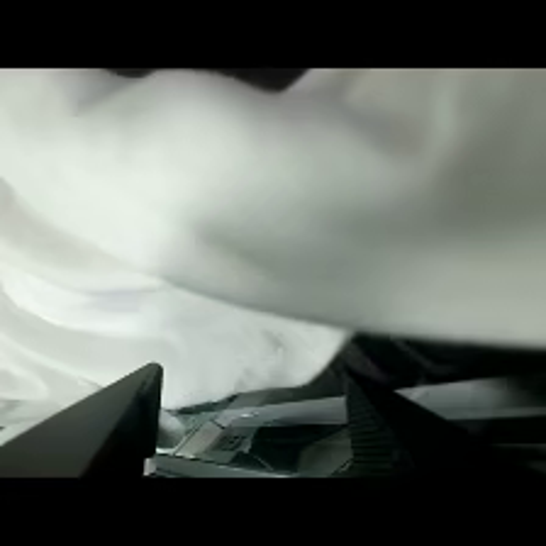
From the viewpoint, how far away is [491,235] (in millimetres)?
111

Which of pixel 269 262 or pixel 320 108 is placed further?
pixel 269 262

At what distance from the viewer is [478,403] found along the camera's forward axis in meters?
0.14

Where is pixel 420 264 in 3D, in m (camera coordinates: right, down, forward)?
(0.042, -0.009, 0.127)

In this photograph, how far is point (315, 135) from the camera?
12.4cm

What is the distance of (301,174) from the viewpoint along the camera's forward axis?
13.4 cm

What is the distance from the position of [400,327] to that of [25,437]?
94mm

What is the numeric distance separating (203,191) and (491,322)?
86 mm

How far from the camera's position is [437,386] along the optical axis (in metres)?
0.15

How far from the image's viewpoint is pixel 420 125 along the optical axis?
107mm

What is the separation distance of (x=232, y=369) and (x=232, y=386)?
1.3 cm

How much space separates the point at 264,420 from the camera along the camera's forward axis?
0.24m

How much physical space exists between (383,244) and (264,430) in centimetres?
13.4

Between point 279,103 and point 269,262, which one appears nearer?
point 279,103

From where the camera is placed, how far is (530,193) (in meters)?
0.10

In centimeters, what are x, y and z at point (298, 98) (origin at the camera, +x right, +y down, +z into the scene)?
(1.3, -4.4, 12.1)

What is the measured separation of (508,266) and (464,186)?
1.9cm

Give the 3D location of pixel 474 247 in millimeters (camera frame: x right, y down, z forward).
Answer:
(49, -11, 115)

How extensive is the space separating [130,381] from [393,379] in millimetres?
75

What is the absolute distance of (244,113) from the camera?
0.13 m

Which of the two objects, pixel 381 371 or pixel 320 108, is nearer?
pixel 320 108
